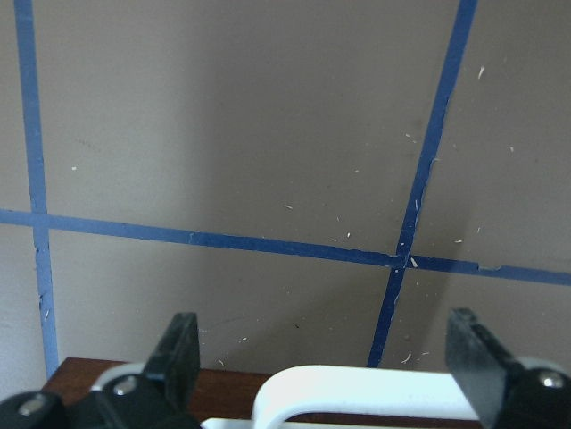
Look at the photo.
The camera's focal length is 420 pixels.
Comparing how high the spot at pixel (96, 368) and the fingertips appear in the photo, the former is lower.
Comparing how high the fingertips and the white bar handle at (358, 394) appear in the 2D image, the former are higher.
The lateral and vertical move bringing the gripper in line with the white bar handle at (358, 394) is 1.6 cm to the right and 4.0 cm down.
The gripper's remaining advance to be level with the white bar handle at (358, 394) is 0.9 cm.
